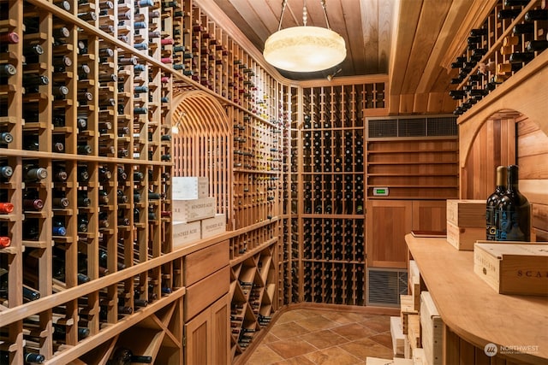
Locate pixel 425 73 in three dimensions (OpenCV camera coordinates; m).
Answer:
(1.42, -1.03, 3.58)

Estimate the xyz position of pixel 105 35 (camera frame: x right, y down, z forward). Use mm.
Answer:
(-751, -658, 1708)

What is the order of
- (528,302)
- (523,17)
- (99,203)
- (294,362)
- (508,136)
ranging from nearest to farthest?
(528,302)
(523,17)
(99,203)
(508,136)
(294,362)

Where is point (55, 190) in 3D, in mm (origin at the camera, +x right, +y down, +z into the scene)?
(-935, 33, 1636)

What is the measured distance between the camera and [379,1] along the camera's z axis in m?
3.10

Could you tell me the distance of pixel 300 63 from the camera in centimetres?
270

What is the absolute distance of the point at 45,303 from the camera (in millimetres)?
1399

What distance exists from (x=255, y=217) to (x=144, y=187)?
6.50 feet

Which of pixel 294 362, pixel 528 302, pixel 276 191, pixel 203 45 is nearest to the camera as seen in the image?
pixel 528 302

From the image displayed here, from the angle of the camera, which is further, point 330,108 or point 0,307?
point 330,108

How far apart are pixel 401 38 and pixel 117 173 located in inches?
79.4

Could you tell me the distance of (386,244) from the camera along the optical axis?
481 cm

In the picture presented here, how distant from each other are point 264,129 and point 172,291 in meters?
2.36

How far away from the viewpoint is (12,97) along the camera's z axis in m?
1.30

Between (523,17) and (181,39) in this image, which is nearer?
(523,17)

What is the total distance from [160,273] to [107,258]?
0.45 m

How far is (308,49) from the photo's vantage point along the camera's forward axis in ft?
7.84

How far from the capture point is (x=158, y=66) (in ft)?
7.06

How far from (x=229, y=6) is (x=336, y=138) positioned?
2.31 m

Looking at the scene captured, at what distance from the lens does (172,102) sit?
236cm

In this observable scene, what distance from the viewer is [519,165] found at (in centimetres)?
222

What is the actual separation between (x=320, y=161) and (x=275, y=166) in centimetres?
76

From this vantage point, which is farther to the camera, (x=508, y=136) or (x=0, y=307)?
(x=508, y=136)
